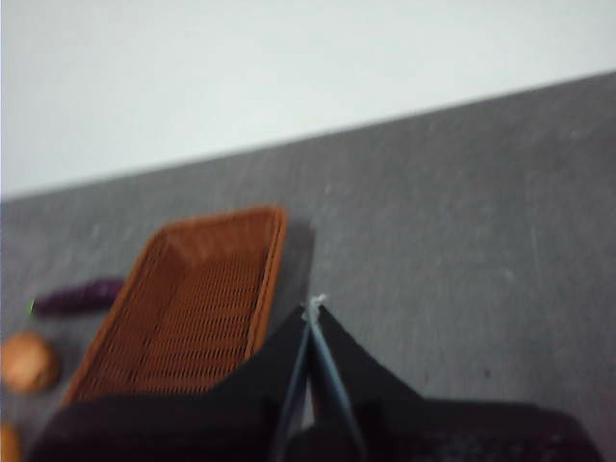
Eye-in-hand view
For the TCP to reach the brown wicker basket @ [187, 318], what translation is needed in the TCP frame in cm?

Left: 15.4 cm / down: 21.7 cm / forward: 33.5 cm

